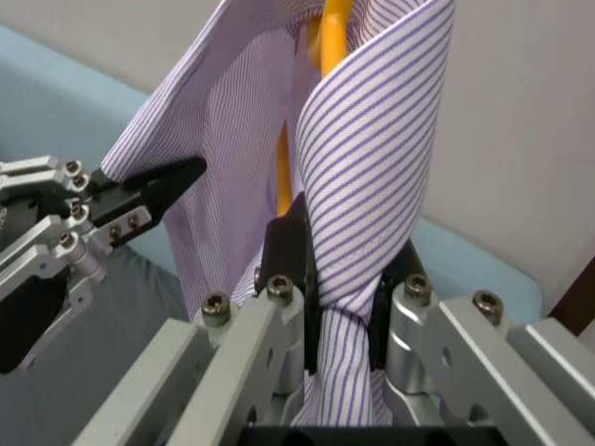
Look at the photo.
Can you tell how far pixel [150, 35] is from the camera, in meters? 0.799 m
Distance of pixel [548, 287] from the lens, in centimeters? 64.1 cm
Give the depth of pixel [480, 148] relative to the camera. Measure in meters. 0.595 m
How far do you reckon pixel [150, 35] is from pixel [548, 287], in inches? 39.3 in
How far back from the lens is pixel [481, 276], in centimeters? 66.3 cm
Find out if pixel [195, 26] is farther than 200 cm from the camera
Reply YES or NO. NO
